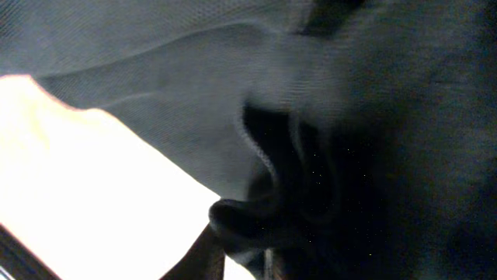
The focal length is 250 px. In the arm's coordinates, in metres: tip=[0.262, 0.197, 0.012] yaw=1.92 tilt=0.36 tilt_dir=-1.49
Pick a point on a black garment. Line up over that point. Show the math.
Black garment: pixel (316, 103)
Where the gripper would land: (245, 231)
Error right in the picture ≈ 0.020 m
Error up in the picture ≈ 0.047 m
Picture right, in the arm's axes = (cos(yaw), sin(yaw)) = (cos(1.92), sin(1.92)) = (-0.342, 0.940)
Picture up, in the arm's axes = (-sin(yaw), cos(yaw)) = (-0.940, -0.342)
Move = error right · picture right + error up · picture up = 0.020 · (-0.342, 0.940) + 0.047 · (-0.940, -0.342) = (-0.051, 0.003) m
New position = tip + move = (0.262, 0.197) + (-0.051, 0.003) = (0.211, 0.200) m
Distance to move = √((-0.051)² + 0.003²) = 0.051 m
Lined up before moving (within 0.02 m)? 0.051 ≥ 0.02, so no
